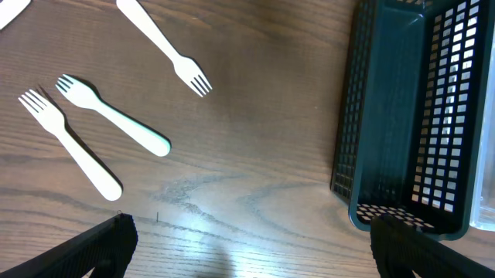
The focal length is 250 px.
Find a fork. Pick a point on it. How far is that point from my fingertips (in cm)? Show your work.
Where the fingertips would meet: pixel (246, 228), depth ≈ 9.5 cm
Fork: pixel (47, 114), depth ≈ 30.1 cm
Ahead = object depth - fingertip depth = 30.1 - 9.5 = 20.6 cm
Right of the fingertips ≈ -24.4 cm
Down from the fingertips ≈ -6.4 cm
Distance = sqrt(ahead^2 + right^2 + down^2) = sqrt(20.6^2 + (-24.4)^2 + (-6.4)^2) = 32.6 cm
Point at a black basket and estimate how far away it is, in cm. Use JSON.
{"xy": [421, 41], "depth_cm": 34.1}
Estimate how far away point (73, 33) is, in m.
0.306
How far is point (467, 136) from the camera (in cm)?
26.1
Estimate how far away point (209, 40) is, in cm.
32.0
